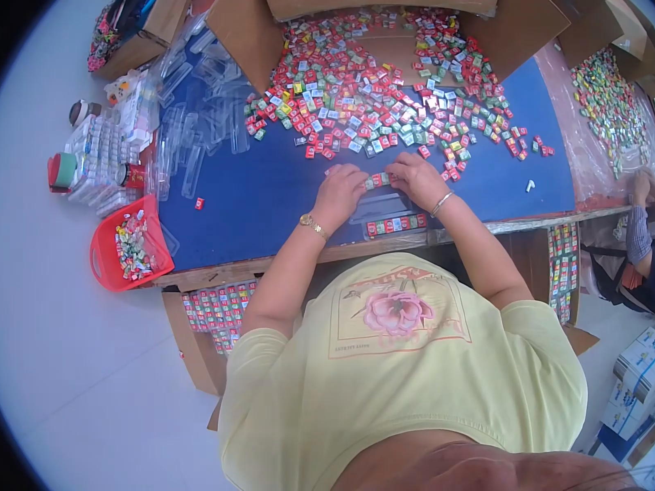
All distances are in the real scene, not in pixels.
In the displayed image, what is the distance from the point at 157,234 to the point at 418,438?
2.337ft

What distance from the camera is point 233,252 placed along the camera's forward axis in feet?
1.839

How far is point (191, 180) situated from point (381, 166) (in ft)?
1.498

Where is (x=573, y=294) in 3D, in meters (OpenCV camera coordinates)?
(0.872, 0.176, 0.563)

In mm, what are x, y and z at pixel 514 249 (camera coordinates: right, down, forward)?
(517, 10, 561)

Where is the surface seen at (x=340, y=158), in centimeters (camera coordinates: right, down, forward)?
(2.4, -17.8, 49.9)

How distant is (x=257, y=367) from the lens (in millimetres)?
253

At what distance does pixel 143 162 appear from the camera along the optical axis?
579 mm

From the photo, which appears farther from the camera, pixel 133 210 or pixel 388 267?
pixel 133 210

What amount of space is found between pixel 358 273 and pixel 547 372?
1.027ft

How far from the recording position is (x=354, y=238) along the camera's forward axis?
0.522 meters

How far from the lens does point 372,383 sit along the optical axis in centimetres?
19.3

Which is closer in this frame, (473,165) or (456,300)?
(456,300)

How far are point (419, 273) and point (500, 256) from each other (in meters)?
0.151

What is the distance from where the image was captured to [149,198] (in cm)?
55.7

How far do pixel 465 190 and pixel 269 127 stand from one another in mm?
449

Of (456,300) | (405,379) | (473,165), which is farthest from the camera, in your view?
(473,165)

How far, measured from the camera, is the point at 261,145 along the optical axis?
523 millimetres

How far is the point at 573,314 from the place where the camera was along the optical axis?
0.562 m

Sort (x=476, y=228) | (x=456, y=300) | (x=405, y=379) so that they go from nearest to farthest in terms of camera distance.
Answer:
(x=405, y=379) < (x=456, y=300) < (x=476, y=228)

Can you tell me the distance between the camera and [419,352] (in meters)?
0.210

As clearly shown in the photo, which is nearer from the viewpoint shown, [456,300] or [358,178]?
[456,300]

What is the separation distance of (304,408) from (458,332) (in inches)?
6.46
